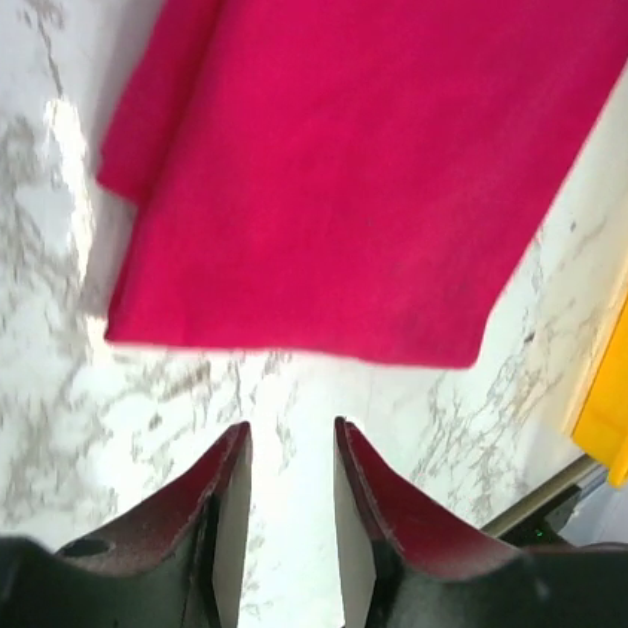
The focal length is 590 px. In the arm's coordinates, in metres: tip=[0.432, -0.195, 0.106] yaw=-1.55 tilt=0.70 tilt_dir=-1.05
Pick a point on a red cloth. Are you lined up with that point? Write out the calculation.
Red cloth: at (341, 167)
Going straight down, the gripper lands at: (153, 312)
Gap right in the picture: about 0.074 m
Gap up in the picture: about 0.040 m
Picture right, in the arm's axes = (cos(yaw), sin(yaw)) = (cos(-1.55), sin(-1.55)) = (0.021, -1.000)
Picture up, in the arm's axes = (-sin(yaw), cos(yaw)) = (1.000, 0.021)
Move = gap right * picture right + gap up * picture up = 0.074 * (0.021, -1.000) + 0.040 * (1.000, 0.021) = (0.042, -0.073) m
Target = tip + move = (0.432, -0.195) + (0.042, -0.073) = (0.474, -0.268) m
Length of the move = sqrt(0.042^2 + (-0.073)^2) = 0.084 m
Lined up (within 0.02 m)? 0.084 >= 0.02, so no
